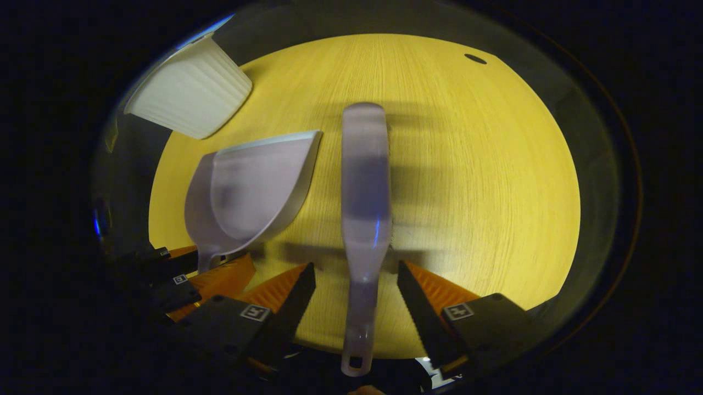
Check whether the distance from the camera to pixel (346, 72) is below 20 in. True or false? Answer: true
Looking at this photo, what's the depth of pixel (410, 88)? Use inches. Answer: 6.9 in
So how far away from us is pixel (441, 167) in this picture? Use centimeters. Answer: 16.1 cm
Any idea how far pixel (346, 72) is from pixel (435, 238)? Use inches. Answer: 10.9 in
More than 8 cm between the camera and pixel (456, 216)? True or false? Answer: true
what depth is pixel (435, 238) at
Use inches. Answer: 6.0 in
